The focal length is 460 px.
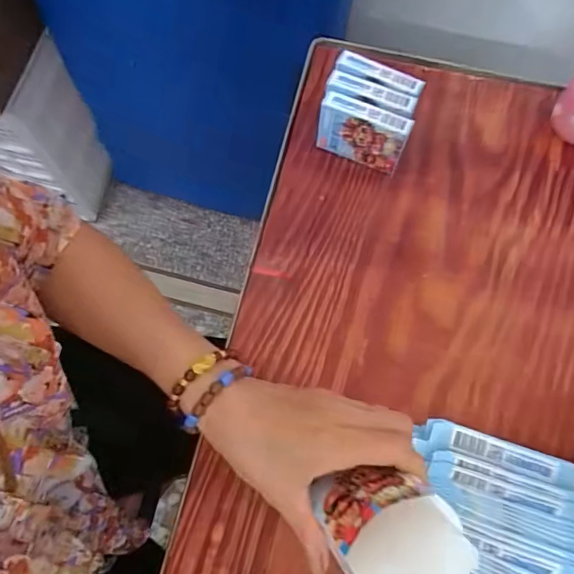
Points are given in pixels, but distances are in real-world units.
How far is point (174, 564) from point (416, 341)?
285mm

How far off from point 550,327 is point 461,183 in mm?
176

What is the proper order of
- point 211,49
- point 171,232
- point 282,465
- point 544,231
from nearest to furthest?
point 282,465, point 544,231, point 211,49, point 171,232

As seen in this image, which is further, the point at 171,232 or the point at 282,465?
the point at 171,232

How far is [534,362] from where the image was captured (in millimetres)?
437

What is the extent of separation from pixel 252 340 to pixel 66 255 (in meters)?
0.18

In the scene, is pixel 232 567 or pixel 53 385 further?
pixel 232 567

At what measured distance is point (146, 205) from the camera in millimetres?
1213

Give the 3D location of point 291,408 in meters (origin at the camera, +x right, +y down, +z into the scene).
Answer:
(0.003, 0.078, 0.294)

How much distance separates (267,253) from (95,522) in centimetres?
29.6

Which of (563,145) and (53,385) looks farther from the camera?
(563,145)

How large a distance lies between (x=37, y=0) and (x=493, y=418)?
2.863 feet

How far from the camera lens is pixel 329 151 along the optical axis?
515 mm

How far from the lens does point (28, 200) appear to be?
32.5 cm

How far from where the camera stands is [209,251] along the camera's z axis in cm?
117.0

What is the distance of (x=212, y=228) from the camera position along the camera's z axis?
1.19 m

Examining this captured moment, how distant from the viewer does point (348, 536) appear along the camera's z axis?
25.1cm

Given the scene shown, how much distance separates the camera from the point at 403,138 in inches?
17.83

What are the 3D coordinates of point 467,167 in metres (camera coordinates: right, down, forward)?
(0.200, -0.133, 0.510)

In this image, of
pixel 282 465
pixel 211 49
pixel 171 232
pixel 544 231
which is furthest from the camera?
pixel 171 232

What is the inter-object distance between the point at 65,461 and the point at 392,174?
0.41 meters

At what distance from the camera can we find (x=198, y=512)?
385 millimetres

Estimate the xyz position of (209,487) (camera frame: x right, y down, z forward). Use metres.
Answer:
(-0.066, 0.171, 0.392)
